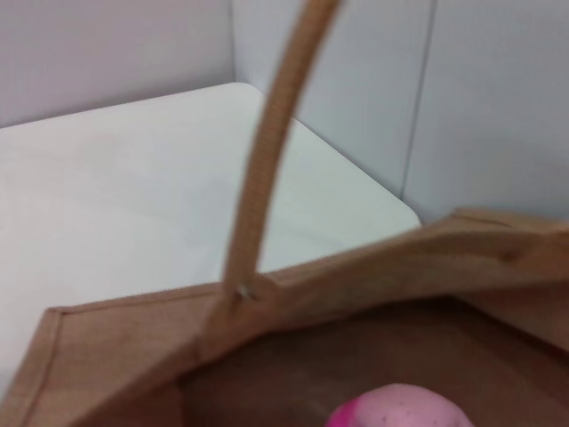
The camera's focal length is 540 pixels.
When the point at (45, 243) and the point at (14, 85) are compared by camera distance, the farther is the point at (14, 85).
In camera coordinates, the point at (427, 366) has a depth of 0.381 m.
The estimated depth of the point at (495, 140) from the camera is 0.447 m.
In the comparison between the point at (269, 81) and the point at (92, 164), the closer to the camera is the point at (92, 164).
